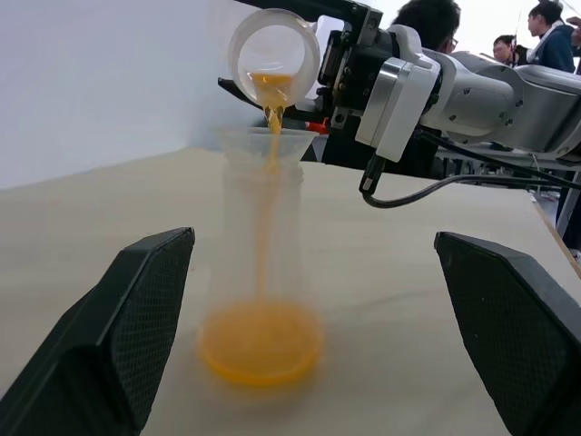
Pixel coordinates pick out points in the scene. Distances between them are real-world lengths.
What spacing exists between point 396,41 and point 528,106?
113 mm

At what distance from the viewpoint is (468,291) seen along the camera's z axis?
3.28 inches

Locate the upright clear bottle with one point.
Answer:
[263, 236]

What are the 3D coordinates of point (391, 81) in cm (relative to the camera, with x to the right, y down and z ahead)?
(5.4, -7.3, 18.8)

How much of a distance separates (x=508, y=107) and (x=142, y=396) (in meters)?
0.276

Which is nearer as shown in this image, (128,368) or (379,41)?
(128,368)

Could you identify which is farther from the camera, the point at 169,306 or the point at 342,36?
the point at 342,36

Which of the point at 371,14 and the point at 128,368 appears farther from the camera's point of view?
the point at 371,14

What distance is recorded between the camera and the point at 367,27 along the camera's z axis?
0.200m

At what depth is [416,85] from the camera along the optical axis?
188 mm

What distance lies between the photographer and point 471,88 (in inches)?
9.03

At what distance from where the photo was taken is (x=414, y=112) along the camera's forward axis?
0.194 metres

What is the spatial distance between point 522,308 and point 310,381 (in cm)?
20.2

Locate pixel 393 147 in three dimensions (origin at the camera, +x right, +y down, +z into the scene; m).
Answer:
(0.059, -0.041, 0.204)

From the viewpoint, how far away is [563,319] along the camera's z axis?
0.195 feet

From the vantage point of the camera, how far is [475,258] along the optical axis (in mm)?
83

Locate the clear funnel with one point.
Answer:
(269, 145)

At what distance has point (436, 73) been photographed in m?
0.193

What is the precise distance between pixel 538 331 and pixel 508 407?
0.017 metres
